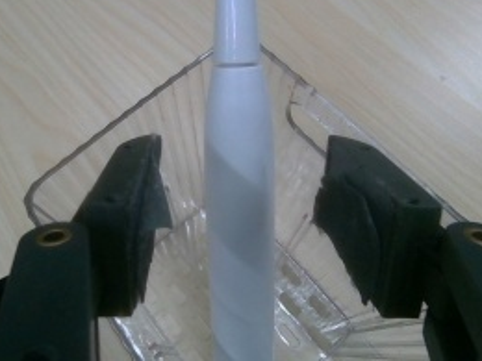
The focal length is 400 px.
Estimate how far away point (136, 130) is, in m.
0.136
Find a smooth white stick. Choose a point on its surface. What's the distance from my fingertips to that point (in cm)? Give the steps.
Where the fingertips would meet: pixel (236, 169), depth: about 11.2 cm
Smooth white stick: pixel (240, 134), depth: about 12.3 cm
Forward = object depth - fingertip depth = 12.3 - 11.2 = 1.1 cm
Right of the fingertips: about 0.2 cm
Down from the fingertips: about -1.0 cm
Distance = sqrt(forward^2 + right^2 + down^2) = sqrt(1.1^2 + 0.2^2 + (-1.0)^2) = 1.5 cm
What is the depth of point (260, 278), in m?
0.132
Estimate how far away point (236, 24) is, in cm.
10.3
